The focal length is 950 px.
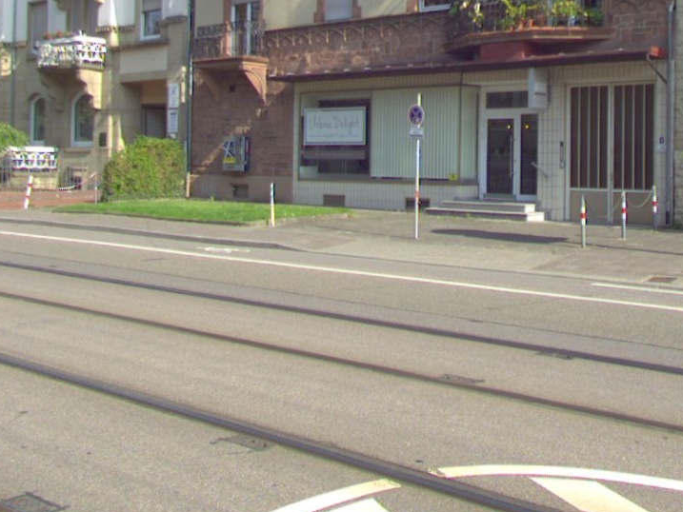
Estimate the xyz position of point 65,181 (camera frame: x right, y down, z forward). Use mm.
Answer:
(-9979, -2676, 35110)

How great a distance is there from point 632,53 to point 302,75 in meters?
10.7

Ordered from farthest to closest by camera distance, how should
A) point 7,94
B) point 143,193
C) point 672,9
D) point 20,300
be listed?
point 7,94
point 143,193
point 672,9
point 20,300

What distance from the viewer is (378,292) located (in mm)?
11240

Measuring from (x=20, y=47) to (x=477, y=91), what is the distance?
868 inches

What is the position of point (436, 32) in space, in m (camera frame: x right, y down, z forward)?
(2.43, -5.47, 23.50)

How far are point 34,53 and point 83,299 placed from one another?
100 ft

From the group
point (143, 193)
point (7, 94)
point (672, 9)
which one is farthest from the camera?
point (7, 94)

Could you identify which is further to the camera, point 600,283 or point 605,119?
point 605,119

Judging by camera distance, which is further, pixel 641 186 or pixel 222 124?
pixel 222 124

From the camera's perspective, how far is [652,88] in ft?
65.0

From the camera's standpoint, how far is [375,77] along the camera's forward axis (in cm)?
2422

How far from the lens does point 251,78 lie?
90.9 ft

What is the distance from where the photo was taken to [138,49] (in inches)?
1246

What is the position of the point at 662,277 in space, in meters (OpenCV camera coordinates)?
(4.70, 0.31, 13.76)

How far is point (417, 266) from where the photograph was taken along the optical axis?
1560 cm

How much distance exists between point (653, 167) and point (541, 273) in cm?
705

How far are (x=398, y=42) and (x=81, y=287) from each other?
1523 centimetres

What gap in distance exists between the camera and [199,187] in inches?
1196

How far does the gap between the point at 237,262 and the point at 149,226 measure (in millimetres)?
7215

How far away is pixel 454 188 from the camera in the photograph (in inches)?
921

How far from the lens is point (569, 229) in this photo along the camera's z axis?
65.8 feet

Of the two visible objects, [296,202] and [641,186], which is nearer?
[641,186]
